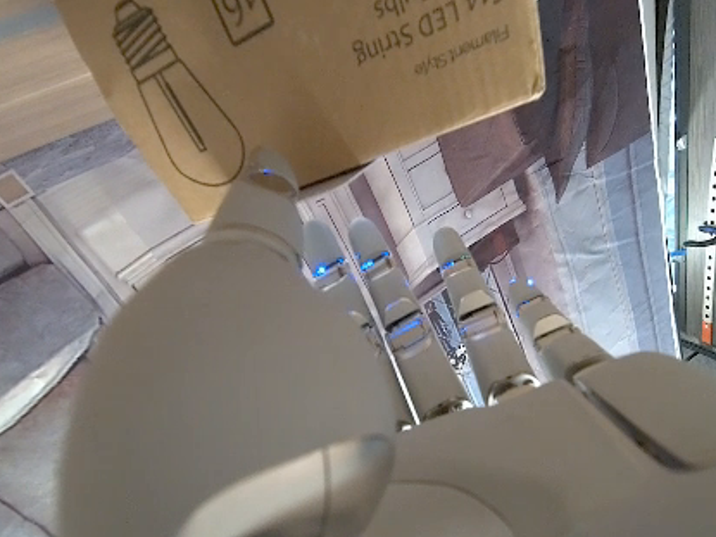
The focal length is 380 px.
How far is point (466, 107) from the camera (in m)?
0.123
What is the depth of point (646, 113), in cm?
60.3
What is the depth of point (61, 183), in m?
0.382
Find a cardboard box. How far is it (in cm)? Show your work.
Pixel: (326, 73)
Edges: (111, 103), (516, 103)
Size in pixels = 516 − 111 = 405 px
Real size ≈ 14.6 cm
Depth = focal length × real size / size in pixels = 380 × 14.6 / 405 = 13.7 cm
